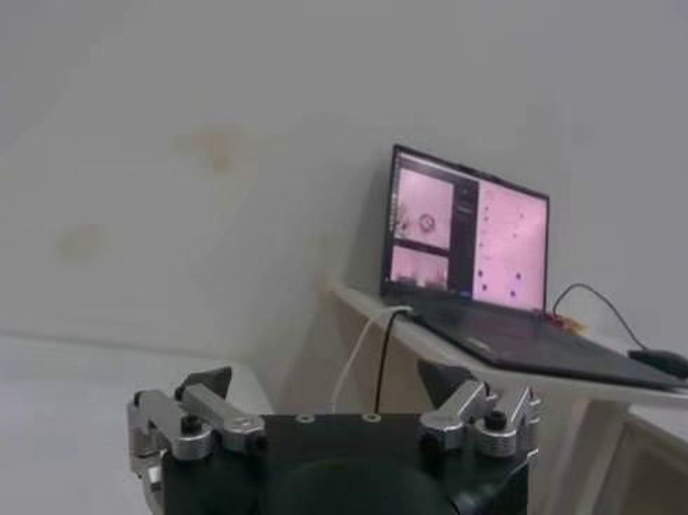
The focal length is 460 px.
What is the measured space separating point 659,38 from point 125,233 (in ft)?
3.790

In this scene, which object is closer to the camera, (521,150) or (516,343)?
(516,343)

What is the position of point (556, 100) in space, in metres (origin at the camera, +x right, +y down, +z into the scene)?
(0.420, -0.313, 0.955)

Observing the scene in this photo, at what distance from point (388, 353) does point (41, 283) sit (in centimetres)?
48.6

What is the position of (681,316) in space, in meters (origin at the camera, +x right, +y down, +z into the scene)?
(0.846, 0.150, 1.222)

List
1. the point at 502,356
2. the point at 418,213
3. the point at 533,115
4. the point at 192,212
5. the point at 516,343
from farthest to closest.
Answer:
1. the point at 533,115
2. the point at 418,213
3. the point at 192,212
4. the point at 516,343
5. the point at 502,356

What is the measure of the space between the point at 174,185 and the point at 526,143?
2.215 feet

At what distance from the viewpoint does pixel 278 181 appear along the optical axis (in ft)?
2.415

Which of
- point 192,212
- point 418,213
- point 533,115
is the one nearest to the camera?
point 192,212

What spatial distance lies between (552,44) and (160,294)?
866 mm

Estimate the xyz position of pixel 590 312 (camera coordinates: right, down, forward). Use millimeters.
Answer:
(549, 124, 1074)

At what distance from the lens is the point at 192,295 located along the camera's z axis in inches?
27.54

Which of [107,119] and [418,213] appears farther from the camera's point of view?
[418,213]

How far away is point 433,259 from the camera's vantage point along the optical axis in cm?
78.6

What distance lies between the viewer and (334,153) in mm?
772

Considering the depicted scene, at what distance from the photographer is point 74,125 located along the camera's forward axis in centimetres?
59.8

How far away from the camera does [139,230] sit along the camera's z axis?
0.652 metres

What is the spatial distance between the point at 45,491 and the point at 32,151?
0.444 m

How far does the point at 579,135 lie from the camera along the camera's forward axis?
991mm

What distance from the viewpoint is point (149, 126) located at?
0.641 m

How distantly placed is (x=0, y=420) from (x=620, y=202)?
1176 millimetres

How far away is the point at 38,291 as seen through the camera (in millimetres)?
602

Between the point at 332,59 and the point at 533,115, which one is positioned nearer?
the point at 332,59
